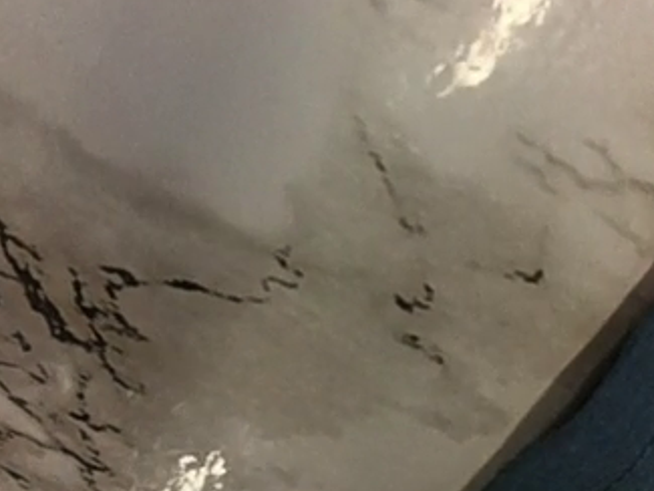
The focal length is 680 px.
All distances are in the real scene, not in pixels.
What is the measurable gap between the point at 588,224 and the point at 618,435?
0.102 ft

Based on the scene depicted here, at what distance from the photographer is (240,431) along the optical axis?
85 millimetres

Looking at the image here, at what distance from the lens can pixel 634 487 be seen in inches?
3.40

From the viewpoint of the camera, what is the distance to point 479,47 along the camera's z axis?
0.224ft

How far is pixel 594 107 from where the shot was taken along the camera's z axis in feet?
0.230

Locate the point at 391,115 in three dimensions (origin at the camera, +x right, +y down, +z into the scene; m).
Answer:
(0.007, -0.014, 0.071)

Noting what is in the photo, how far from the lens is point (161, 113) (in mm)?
71

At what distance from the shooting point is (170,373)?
0.082 metres

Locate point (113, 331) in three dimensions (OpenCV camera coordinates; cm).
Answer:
(-2.6, 1.0, 8.0)

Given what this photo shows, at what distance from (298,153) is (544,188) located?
0.091 feet

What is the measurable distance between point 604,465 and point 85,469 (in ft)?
0.237

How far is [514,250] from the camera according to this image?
0.076 m

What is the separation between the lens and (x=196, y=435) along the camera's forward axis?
85mm

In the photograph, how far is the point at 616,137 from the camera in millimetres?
71

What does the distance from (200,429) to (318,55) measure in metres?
0.049

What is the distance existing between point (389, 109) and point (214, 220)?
0.075 feet

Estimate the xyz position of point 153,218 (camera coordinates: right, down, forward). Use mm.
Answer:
(-20, -3, 75)
